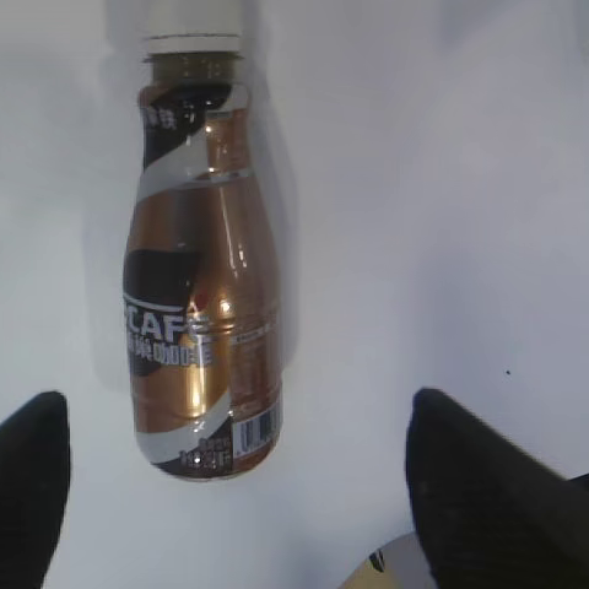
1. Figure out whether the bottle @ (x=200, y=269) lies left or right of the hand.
Left
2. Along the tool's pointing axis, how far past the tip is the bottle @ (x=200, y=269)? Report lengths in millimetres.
81 millimetres
